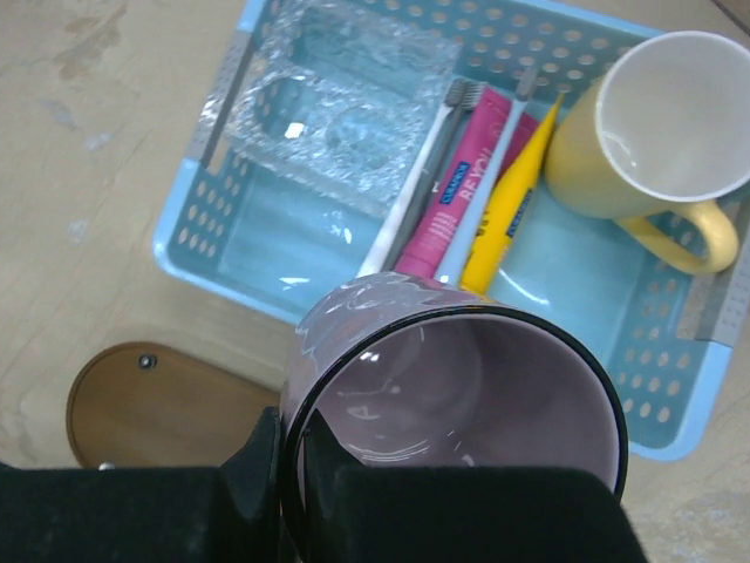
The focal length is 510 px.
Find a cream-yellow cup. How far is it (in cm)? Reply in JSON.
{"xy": [675, 117], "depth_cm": 27.9}
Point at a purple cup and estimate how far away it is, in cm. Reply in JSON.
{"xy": [451, 399], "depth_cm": 18.9}
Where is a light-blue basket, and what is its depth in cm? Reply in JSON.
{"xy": [195, 222], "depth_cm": 30.4}
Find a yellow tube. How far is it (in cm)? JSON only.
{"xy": [505, 211], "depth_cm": 30.9}
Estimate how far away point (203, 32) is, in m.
0.384
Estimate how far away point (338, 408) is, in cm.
19.1
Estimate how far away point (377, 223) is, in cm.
35.2
